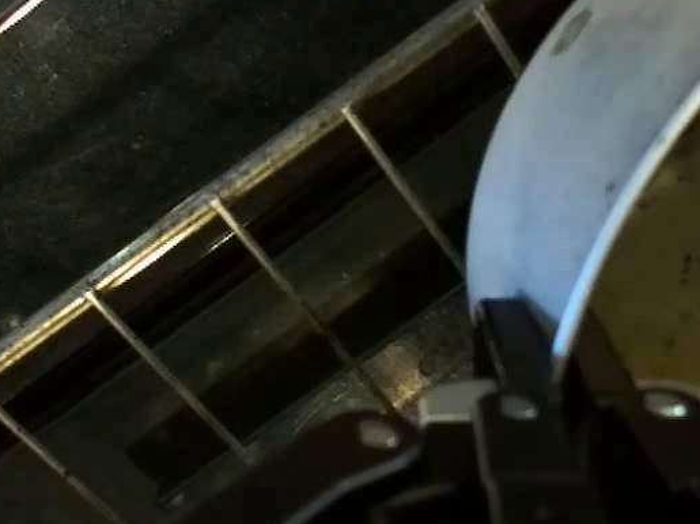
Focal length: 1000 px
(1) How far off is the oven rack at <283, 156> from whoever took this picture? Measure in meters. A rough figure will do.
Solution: around 0.24 m
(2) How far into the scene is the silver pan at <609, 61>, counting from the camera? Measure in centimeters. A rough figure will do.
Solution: around 16 cm
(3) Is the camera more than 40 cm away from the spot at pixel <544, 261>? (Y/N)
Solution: N
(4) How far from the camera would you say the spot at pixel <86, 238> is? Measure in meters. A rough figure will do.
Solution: around 0.44 m
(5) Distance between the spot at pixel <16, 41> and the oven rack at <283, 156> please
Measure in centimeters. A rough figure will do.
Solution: around 16 cm
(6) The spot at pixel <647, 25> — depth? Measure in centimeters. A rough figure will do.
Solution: around 15 cm
